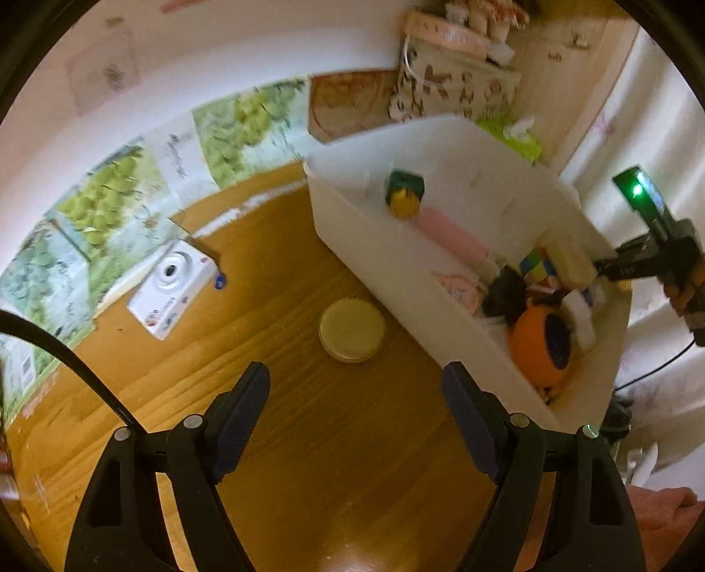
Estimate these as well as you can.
Q1. Depth estimate for the point at (280, 441), please. [centimeters] Roughly is fine. Leave out the unit.
A1. 18

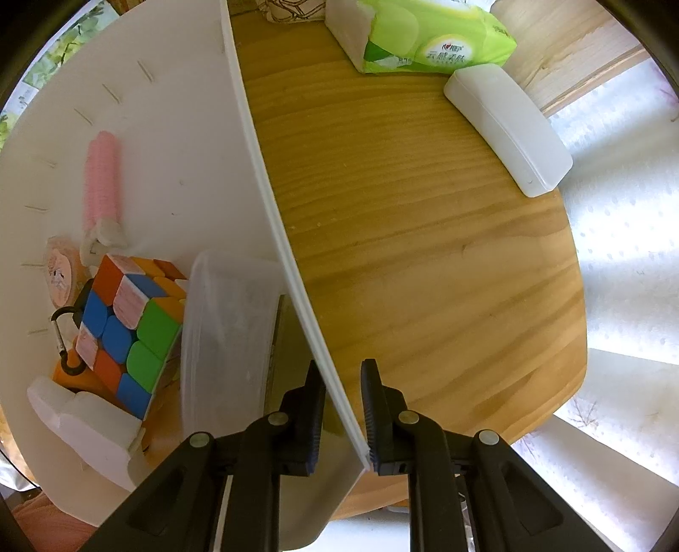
Q2. Depth estimate for the point at (445, 273), please. [centimeters] Roughly is fine. Leave out the unit.
A2. 18

